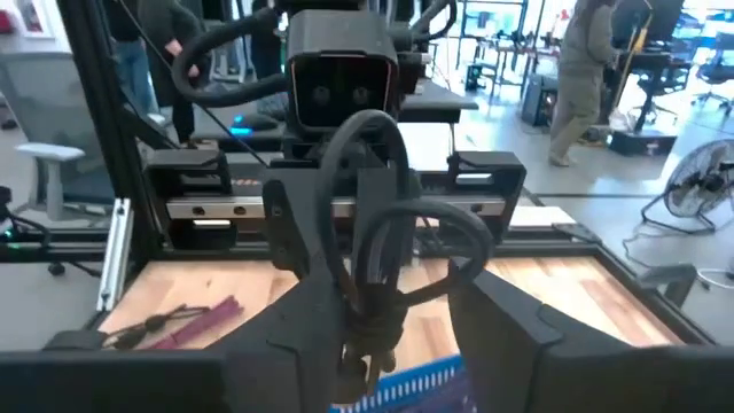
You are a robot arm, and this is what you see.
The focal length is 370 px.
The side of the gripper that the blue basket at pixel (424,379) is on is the right.
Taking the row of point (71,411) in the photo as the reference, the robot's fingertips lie above it.
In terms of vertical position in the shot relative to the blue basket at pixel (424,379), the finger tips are further up.
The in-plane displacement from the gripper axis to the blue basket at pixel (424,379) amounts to 0.047 m to the right and 0.219 m down.
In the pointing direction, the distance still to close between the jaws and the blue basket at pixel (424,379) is 0.177 m.
